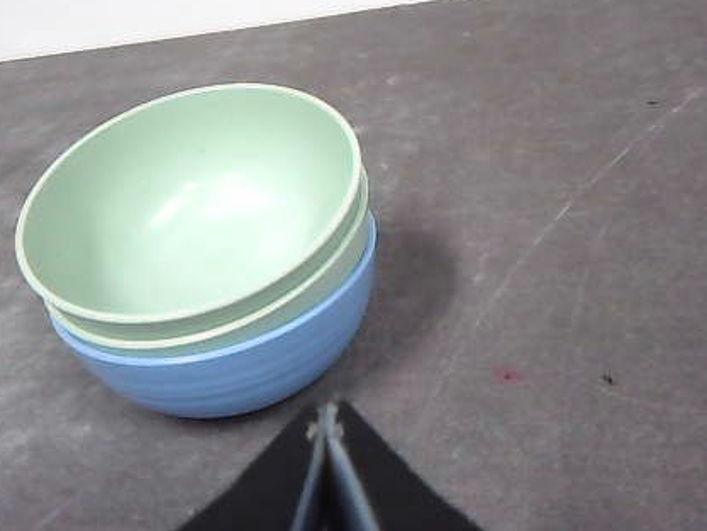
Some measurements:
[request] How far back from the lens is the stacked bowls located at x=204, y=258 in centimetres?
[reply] 37.4 cm
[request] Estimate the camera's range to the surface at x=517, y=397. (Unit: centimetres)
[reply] 29.7 cm
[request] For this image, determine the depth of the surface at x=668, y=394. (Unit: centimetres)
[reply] 28.6 cm
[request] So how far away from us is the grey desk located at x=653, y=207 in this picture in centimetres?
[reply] 38.6 cm
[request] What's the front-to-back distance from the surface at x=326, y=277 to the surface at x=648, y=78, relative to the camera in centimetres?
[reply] 23.4 cm
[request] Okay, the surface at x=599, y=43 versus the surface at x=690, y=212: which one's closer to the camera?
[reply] the surface at x=690, y=212
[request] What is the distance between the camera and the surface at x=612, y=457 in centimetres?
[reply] 26.7 cm
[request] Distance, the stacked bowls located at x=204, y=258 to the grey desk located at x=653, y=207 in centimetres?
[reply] 22.4 cm
